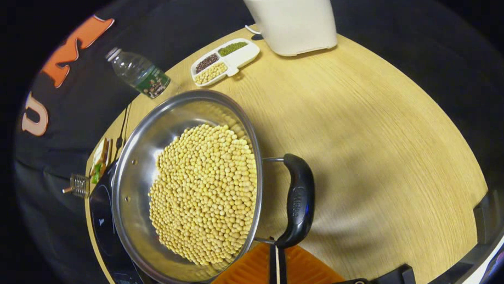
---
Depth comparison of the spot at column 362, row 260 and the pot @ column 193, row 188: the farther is the pot @ column 193, row 188.
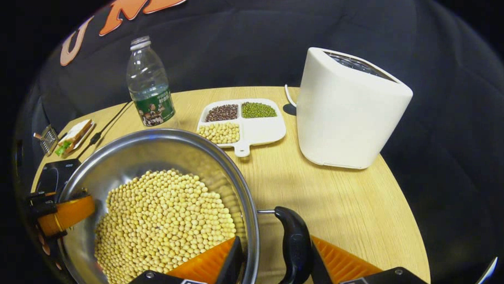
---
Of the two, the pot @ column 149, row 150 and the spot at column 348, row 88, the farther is the pot @ column 149, row 150.
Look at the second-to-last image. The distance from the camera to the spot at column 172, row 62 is 52.6 centimeters.
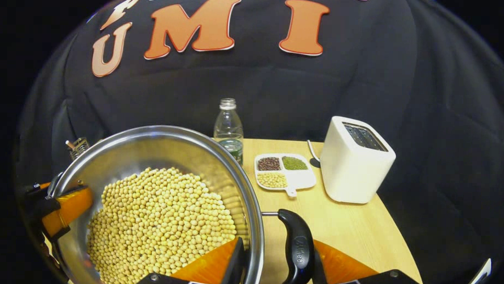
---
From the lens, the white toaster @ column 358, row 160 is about 29.3 centimeters away.
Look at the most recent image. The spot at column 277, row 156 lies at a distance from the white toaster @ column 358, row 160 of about 26.2 centimeters.
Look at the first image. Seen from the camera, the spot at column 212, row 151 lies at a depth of 22.9 centimeters.
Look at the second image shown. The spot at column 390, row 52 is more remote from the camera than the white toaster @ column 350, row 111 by 20.0 centimeters.
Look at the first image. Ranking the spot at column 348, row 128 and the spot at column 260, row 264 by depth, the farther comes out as the spot at column 348, row 128.
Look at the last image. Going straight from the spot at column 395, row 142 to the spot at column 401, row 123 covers 10.8 centimeters.
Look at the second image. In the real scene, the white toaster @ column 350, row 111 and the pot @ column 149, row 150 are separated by 24.6 centimeters, point to point.
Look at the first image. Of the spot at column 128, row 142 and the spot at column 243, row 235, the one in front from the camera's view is the spot at column 243, row 235.
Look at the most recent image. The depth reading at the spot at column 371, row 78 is 51.4 centimeters.
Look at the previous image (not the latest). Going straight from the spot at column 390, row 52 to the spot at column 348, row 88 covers 50.5 centimeters.
